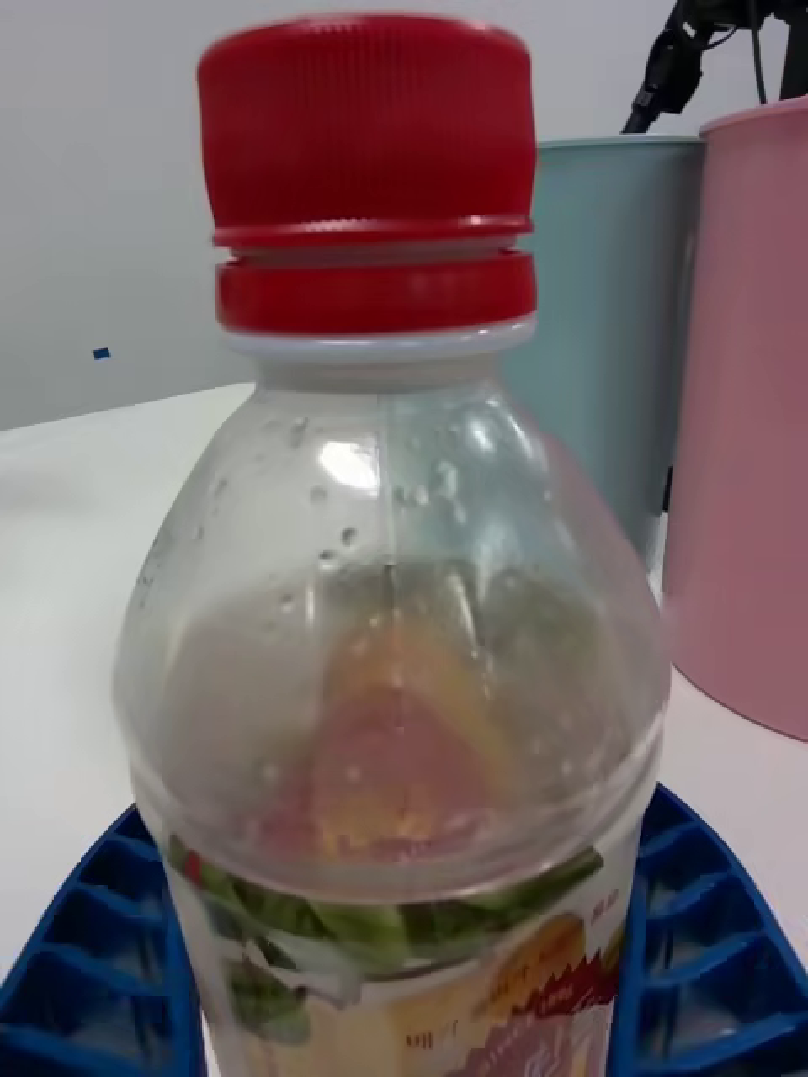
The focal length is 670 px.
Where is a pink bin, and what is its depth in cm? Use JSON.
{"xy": [736, 569], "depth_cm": 26.0}
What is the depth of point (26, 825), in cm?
24.5
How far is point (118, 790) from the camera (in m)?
0.26
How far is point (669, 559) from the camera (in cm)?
31.0
